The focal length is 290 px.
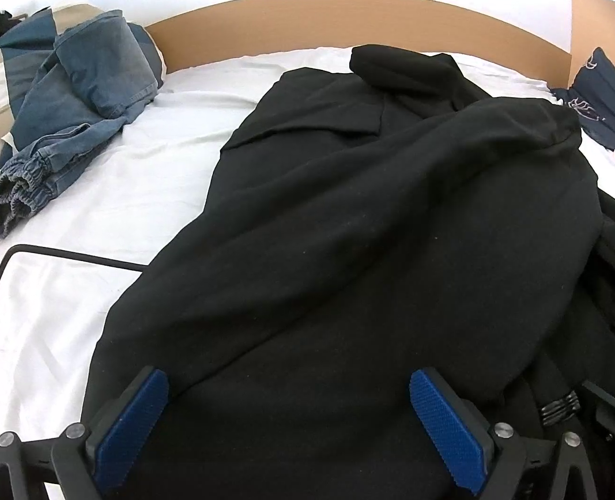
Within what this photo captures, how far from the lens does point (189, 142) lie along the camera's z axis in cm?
29.1

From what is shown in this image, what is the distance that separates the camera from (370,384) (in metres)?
0.096

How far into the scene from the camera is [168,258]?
0.391ft

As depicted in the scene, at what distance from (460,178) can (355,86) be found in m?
0.192

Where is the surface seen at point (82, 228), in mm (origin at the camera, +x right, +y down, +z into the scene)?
(-203, -26, 207)

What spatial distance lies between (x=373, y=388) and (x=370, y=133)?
15.6 cm

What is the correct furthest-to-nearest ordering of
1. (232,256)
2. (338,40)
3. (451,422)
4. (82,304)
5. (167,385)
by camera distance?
(338,40), (82,304), (232,256), (167,385), (451,422)

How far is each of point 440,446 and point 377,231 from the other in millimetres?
83

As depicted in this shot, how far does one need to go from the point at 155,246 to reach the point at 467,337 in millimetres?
187

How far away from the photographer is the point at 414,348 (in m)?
0.102

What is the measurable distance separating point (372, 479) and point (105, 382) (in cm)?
11.2

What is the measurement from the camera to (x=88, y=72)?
0.363 metres

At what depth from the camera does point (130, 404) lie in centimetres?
6.8

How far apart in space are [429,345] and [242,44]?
3.223ft

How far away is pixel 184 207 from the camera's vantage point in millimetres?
206

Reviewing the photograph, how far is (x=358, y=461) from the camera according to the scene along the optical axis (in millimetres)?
79

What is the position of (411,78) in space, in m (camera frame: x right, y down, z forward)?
(0.099, -0.163, 0.226)

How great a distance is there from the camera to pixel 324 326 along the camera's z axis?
10.8 cm

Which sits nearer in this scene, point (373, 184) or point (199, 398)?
point (199, 398)

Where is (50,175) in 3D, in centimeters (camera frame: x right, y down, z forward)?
(-32.3, -10.9, 25.5)

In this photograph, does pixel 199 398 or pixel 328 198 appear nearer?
pixel 199 398

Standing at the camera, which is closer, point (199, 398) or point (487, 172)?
point (199, 398)

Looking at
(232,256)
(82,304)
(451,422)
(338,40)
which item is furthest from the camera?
(338,40)
